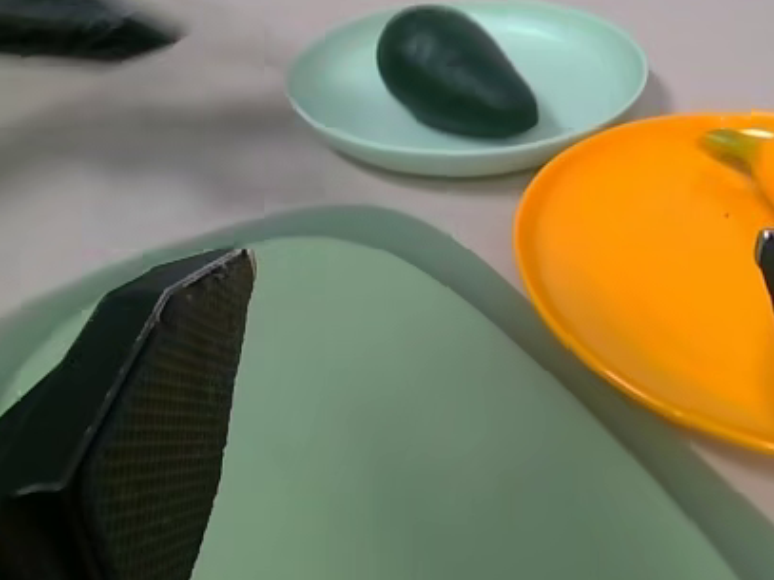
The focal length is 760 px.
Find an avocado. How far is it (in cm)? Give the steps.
Position in the image: (444, 67)
Edge pixels: (416, 118), (493, 41)
Size in the image = sqrt((493 - 416)^2 + (118 - 41)^2) = 109 px
Real size: about 5.4 cm
Depth = focal length * real size / size in the image = 760 * 5.4 / 109 = 37.7 cm
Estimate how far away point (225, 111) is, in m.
0.424
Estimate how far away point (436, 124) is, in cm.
38.2
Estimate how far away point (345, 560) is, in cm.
20.2
